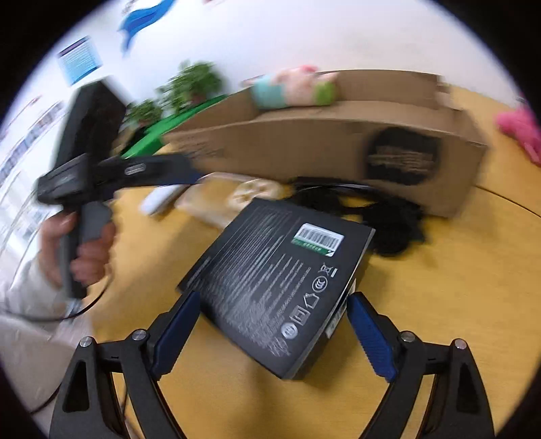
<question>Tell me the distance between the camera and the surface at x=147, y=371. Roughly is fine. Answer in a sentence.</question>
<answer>It's roughly 5 cm from the lens.</answer>
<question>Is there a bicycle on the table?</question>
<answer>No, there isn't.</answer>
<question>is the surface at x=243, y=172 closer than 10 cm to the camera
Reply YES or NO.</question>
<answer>NO.</answer>
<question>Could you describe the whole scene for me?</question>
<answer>A black box with white printing and a barcode label sits on a yellowish wooden table, near the two dark jaws of a gripper. Behind it are some black cables, a clear plastic item and an open cardboard box with something colourful and plush-looking in it. On the left a hand holds another black device, and there is a green plant in the blurry background.</answer>
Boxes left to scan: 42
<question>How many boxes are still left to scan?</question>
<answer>42 boxes</answer>
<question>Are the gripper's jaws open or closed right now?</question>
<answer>The gripper is open, with its two jaws spread apart.</answer>
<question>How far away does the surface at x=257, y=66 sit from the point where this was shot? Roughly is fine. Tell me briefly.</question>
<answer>90 cm, roughly.</answer>
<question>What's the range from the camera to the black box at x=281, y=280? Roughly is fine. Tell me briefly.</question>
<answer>Roughly 12 cm from the viewpoint.</answer>
